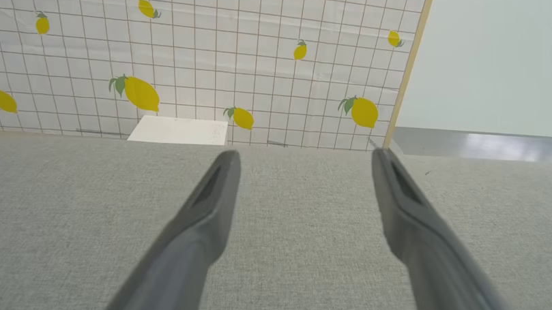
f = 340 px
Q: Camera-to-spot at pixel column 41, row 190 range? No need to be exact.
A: around 296 mm
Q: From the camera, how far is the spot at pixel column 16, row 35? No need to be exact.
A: around 735 mm
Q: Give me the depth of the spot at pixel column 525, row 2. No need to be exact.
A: around 912 mm
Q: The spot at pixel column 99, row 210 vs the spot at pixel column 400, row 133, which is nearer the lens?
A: the spot at pixel column 99, row 210
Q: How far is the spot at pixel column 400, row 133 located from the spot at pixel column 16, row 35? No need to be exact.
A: around 1057 mm
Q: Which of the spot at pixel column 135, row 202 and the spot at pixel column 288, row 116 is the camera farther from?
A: the spot at pixel column 288, row 116
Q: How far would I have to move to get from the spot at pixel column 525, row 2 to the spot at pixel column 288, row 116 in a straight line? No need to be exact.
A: around 777 mm
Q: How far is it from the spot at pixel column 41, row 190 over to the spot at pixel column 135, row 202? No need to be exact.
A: around 83 mm
